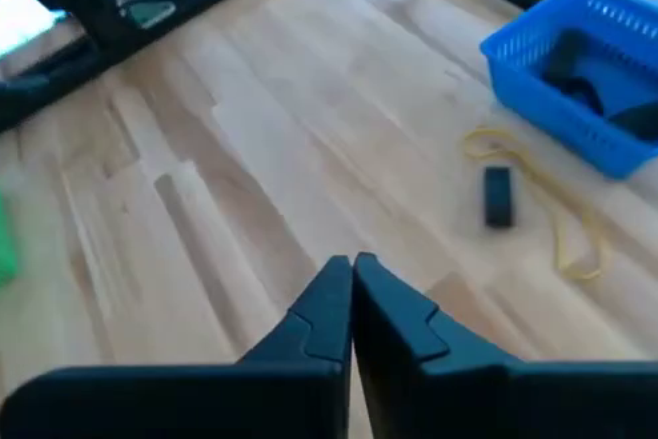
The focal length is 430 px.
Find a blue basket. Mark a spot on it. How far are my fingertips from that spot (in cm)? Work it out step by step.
Where the fingertips would meet: pixel (354, 273), depth ≈ 10.9 cm
Blue basket: pixel (656, 59), depth ≈ 33.5 cm
Forward = object depth - fingertip depth = 33.5 - 10.9 = 22.6 cm
Right of the fingertips ≈ 25.8 cm
Down from the fingertips ≈ -12.8 cm
Distance = √(forward² + right² + down²) = √(22.6² + 25.8² + (-12.8)²) = 36.6 cm
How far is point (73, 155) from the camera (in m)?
0.488
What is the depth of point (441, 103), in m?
0.399
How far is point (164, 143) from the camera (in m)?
0.462
